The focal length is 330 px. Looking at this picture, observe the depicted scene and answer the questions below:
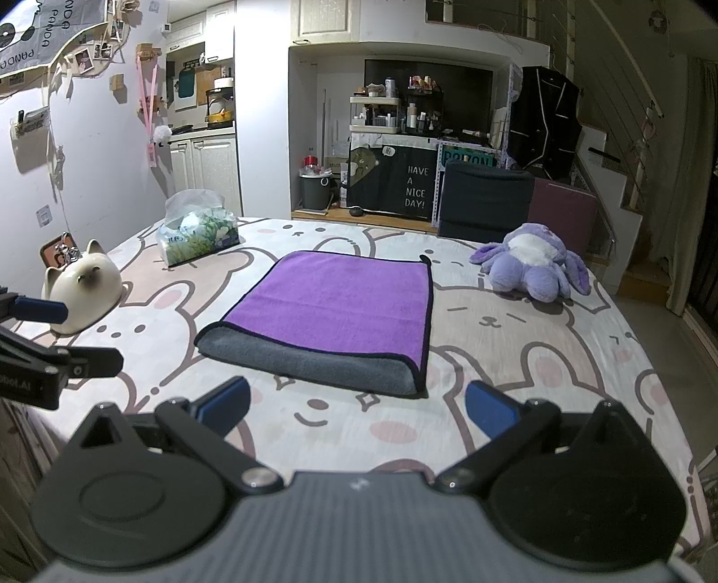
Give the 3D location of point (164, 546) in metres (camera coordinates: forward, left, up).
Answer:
(0.035, 0.030, -0.037)

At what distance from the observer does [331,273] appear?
23.44 inches

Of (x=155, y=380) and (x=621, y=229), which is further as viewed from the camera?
(x=621, y=229)

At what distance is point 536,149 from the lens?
168.5 centimetres

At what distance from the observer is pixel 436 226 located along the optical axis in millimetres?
2193

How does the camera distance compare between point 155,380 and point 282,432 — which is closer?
point 282,432

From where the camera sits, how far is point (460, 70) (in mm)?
1904

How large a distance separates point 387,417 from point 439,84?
2.454 meters

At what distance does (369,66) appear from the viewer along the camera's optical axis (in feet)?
6.672

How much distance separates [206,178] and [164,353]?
2.460m

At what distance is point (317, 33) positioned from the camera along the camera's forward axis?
1599 millimetres

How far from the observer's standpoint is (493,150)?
1.851 m

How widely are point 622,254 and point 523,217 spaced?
4.630 feet

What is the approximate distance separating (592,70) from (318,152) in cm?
218.0

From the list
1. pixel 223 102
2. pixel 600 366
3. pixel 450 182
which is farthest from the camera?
pixel 223 102

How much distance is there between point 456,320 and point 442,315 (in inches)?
0.95

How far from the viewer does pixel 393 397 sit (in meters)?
0.369

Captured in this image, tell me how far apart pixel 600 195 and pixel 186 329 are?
2409 mm

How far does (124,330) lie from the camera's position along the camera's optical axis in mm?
441

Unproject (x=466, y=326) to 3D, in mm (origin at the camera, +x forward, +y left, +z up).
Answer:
(484, -161, -33)

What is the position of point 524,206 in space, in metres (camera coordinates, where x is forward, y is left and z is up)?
(1.224, -0.686, 0.407)

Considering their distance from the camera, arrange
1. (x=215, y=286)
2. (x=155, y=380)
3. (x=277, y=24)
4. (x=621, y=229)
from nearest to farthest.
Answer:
(x=155, y=380), (x=215, y=286), (x=277, y=24), (x=621, y=229)

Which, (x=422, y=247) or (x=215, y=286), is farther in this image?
(x=422, y=247)
